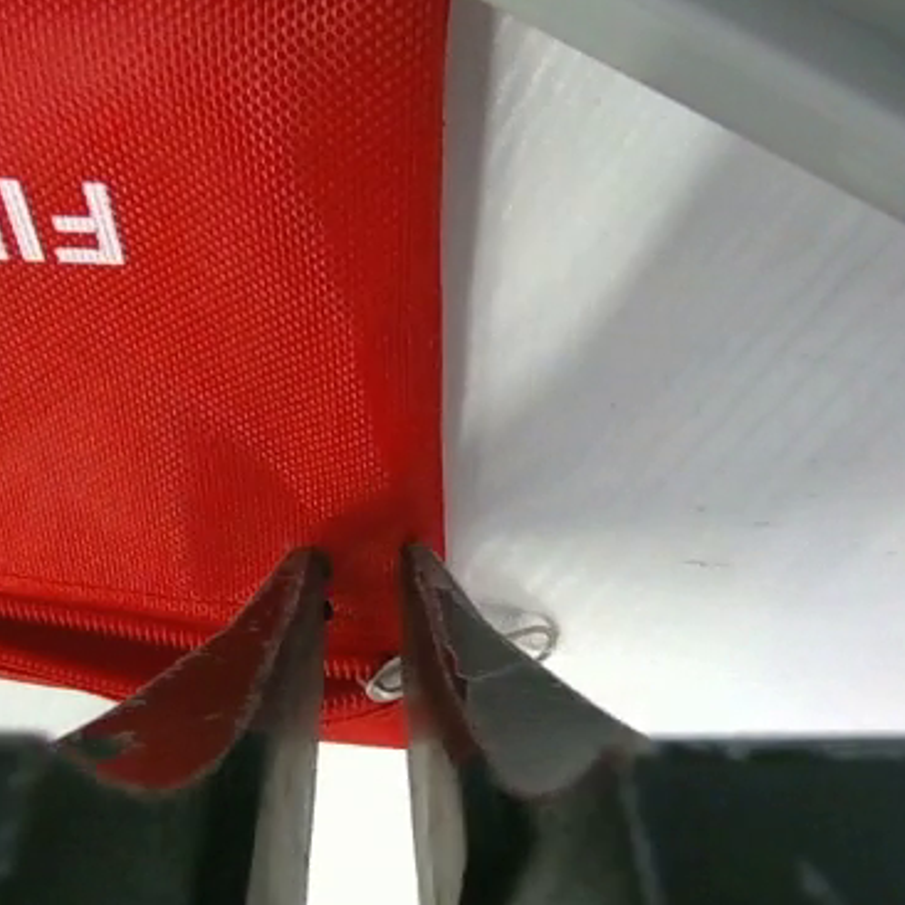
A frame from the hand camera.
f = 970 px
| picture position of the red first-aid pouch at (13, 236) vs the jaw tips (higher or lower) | higher |
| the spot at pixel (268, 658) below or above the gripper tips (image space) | below |
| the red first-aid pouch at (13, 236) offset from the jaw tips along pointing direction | 2.0 cm |
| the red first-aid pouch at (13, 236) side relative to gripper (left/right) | left |
